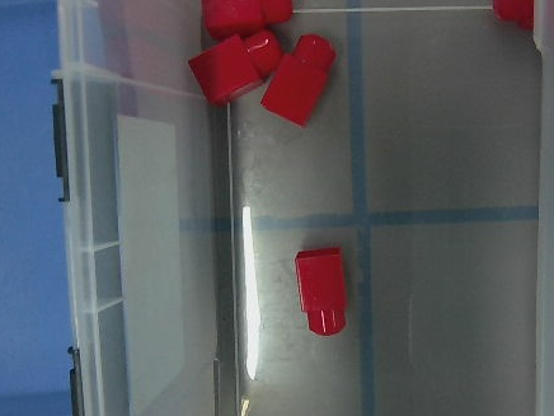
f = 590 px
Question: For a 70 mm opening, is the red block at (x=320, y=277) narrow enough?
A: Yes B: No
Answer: A

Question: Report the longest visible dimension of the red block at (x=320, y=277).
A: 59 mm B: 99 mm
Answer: A

